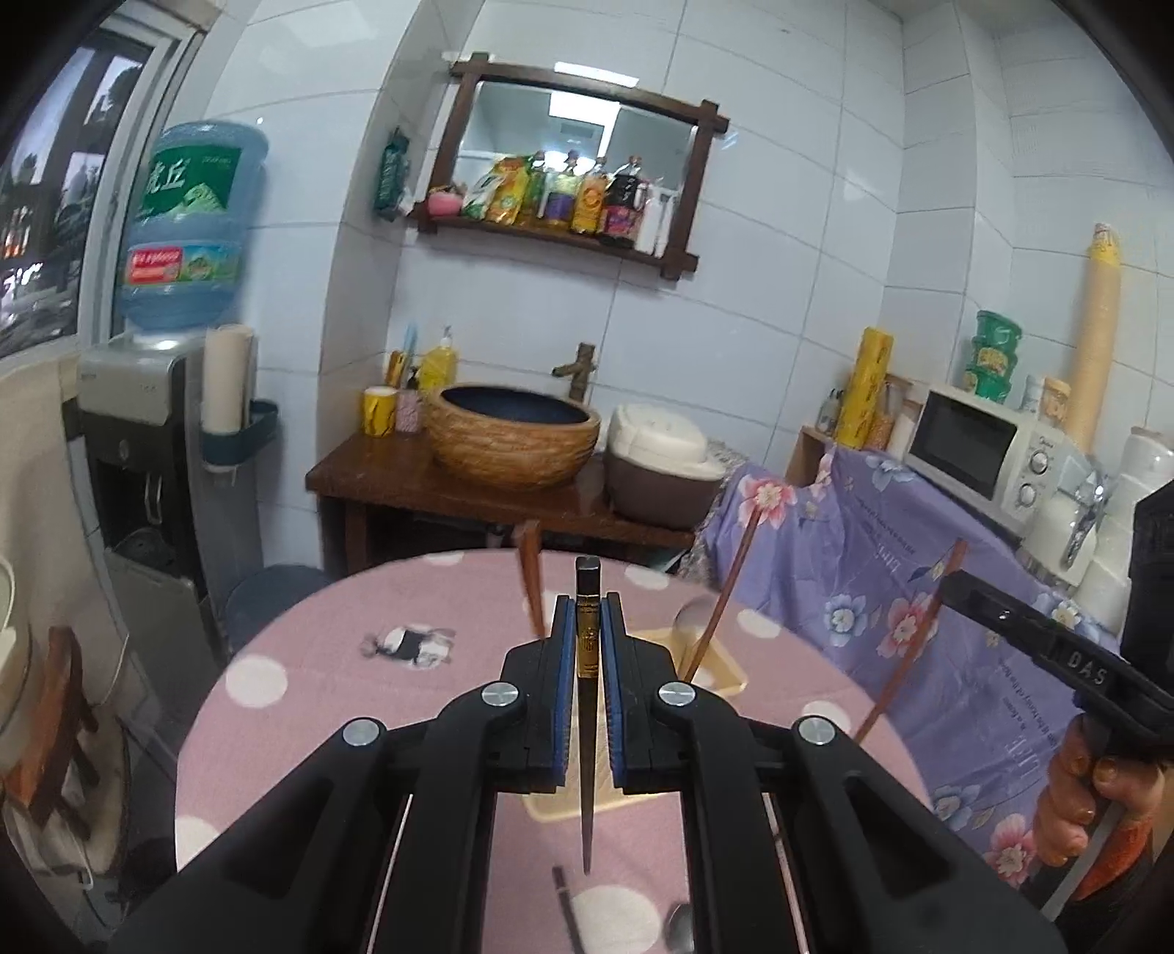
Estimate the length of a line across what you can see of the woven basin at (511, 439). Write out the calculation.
Real span ≈ 34.4 cm
Edge pixels: (426, 423), (592, 453)
Span in pixels = √((592 − 426)² + (453 − 423)²) = 169 px
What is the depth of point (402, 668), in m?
0.413
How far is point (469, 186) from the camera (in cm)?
96.4
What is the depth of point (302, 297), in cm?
67.3
